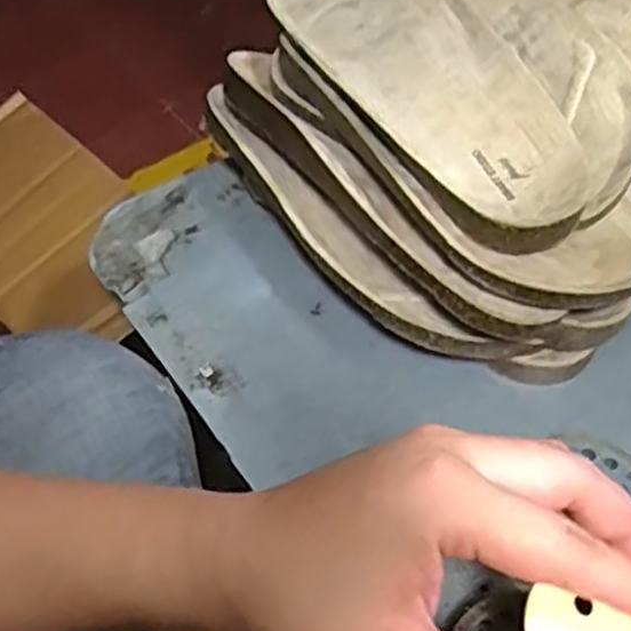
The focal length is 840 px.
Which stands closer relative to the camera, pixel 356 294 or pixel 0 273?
pixel 356 294

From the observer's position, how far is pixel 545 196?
0.439m

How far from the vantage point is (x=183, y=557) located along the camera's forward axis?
11.43 inches

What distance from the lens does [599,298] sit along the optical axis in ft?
1.402

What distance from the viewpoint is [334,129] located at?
0.533 meters

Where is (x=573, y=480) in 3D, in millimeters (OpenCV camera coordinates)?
(95, 61, 300)

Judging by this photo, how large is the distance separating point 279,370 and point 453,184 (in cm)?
15.0

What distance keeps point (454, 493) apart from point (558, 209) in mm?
212

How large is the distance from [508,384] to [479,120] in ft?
0.489

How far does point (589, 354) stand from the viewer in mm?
479

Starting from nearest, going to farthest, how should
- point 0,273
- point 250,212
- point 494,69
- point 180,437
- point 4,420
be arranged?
point 4,420 → point 180,437 → point 494,69 → point 250,212 → point 0,273

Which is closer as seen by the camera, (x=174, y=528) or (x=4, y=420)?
(x=174, y=528)

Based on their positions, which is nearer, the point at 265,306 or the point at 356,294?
the point at 356,294

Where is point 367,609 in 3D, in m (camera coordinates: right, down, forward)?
(0.017, 0.097, 0.268)

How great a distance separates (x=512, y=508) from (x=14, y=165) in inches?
25.42

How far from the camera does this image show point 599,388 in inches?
18.84

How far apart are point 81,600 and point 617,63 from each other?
1.282 feet

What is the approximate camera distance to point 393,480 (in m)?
0.277

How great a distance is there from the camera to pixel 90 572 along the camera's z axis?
0.293 meters

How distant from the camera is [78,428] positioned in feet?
1.312

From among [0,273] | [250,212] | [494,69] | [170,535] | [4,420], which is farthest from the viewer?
[0,273]

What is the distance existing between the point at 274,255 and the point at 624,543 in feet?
1.044

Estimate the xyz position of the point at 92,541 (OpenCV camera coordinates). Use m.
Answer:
(-0.079, 0.080, 0.296)
